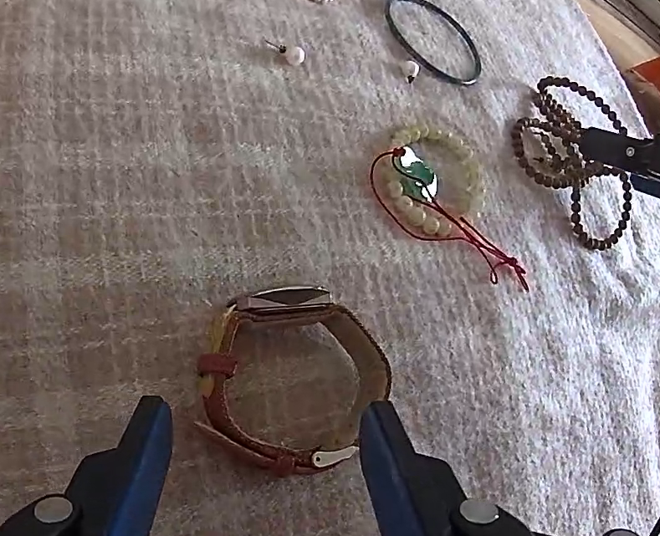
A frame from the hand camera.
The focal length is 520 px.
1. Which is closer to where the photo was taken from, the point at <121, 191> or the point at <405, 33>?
the point at <121, 191>
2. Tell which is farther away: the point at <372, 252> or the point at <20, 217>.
the point at <372, 252>
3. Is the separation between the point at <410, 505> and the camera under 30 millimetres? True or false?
false
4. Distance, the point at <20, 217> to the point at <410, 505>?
about 133 millimetres
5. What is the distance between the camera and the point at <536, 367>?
about 233 millimetres
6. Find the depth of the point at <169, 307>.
about 153 millimetres
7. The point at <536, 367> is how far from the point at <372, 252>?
about 105 millimetres
